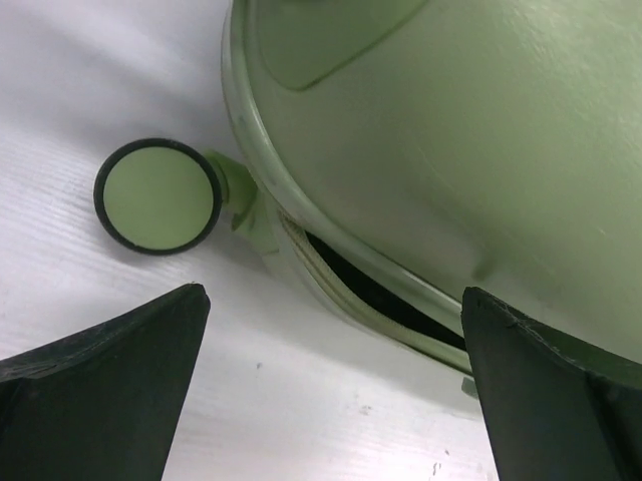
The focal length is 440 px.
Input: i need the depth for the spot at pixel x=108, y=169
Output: 19.5 cm
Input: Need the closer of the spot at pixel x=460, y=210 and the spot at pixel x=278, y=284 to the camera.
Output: the spot at pixel x=460, y=210
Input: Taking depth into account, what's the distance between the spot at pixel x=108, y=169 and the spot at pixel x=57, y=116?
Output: 6.6 cm
